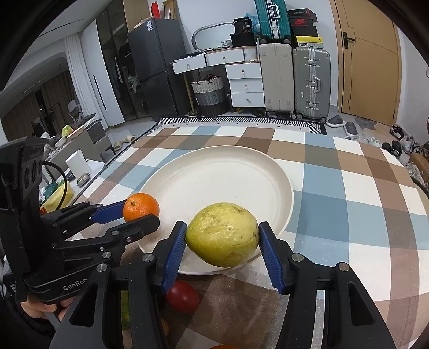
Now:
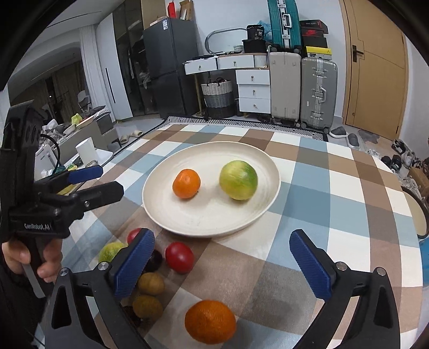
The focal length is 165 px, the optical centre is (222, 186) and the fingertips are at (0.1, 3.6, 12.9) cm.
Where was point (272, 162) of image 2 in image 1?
[280, 168]
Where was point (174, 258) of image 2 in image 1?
[176, 299]
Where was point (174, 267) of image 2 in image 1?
[177, 309]
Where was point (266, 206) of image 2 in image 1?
[283, 226]
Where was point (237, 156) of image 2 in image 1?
[237, 161]
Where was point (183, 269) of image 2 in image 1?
[187, 309]
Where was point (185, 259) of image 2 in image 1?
[188, 299]
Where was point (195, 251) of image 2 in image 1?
[199, 288]
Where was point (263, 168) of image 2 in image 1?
[269, 175]
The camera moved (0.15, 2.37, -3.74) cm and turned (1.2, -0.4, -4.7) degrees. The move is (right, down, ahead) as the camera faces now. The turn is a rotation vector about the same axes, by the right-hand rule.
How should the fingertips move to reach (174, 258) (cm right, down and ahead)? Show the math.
In image 1: (176, 299)
Lens distortion: too large to triangulate
Depth by eye ~ 14.0 cm
Right of the camera ~ -4.4 cm
Down from the camera ~ 6.7 cm
From the fingertips = (right, down, depth) - fingertips = (-4.4, 6.7, 14.0) - (0.1, 3.6, 12.9) = (-4.5, 3.1, 1.1) cm
Between the fingers? no
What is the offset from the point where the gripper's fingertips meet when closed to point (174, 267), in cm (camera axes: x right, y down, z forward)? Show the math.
In image 1: (177, 309)
Lens distortion: too large to triangulate
Depth by eye ~ 14.0 cm
Right of the camera ~ -4.6 cm
Down from the camera ~ 7.8 cm
From the fingertips = (right, down, depth) - fingertips = (-4.6, 7.8, 14.0) - (0.1, 3.6, 12.9) = (-4.7, 4.2, 1.1) cm
Between the fingers? no
